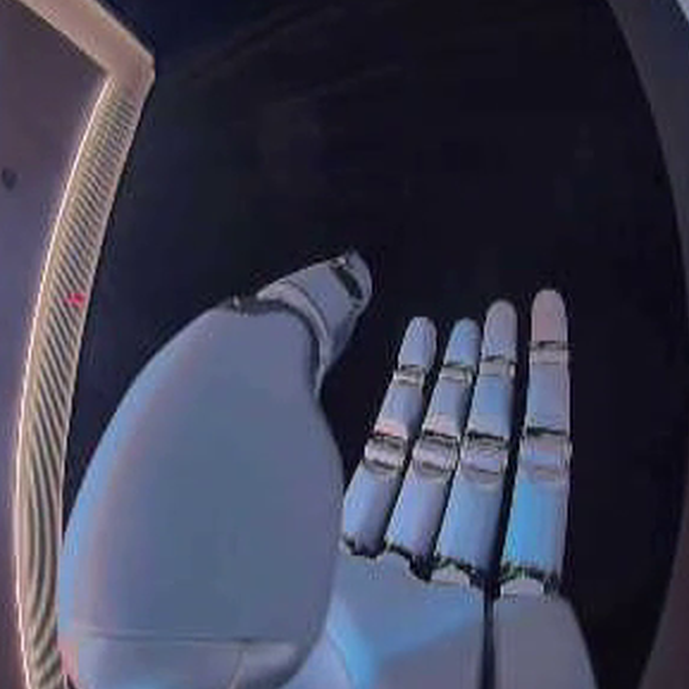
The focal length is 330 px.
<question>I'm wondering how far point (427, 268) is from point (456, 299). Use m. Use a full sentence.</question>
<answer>Taking depth into account, point (456, 299) and point (427, 268) are 0.071 meters apart.</answer>
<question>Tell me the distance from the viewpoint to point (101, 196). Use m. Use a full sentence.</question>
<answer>Relative to the camera, point (101, 196) sits at a depth of 1.089 meters.</answer>
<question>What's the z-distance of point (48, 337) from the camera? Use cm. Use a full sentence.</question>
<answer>Point (48, 337) appears at a camera distance of 94.3 centimeters.</answer>
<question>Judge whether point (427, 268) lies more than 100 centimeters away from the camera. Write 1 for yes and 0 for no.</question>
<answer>0</answer>
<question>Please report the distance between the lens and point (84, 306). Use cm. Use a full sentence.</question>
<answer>The depth of point (84, 306) is 107.6 centimeters.</answer>
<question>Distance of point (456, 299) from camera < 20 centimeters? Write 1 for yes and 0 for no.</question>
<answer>0</answer>
